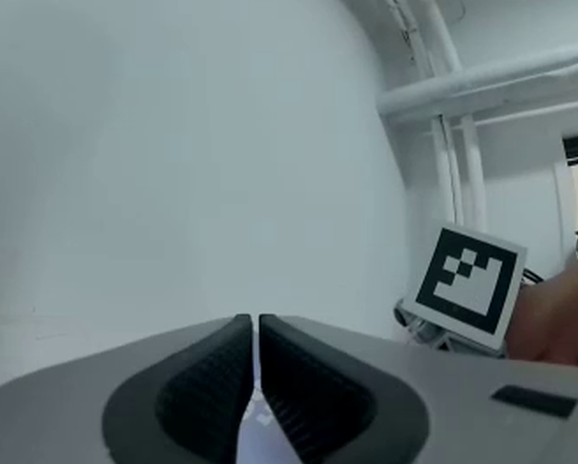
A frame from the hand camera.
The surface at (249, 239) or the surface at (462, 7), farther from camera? Looking at the surface at (249, 239) and the surface at (462, 7), the one further back is the surface at (462, 7).
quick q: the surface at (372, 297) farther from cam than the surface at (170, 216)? yes
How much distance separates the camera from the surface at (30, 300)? The camera is separated from the surface at (30, 300) by 10.0 in.
